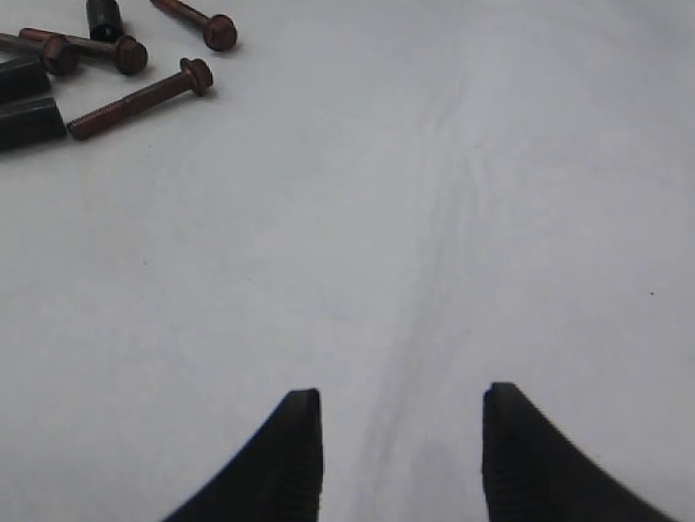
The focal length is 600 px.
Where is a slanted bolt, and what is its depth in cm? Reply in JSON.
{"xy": [141, 98], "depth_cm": 30.6}
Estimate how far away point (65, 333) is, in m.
0.227
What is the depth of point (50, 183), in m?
0.273
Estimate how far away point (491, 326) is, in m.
0.248
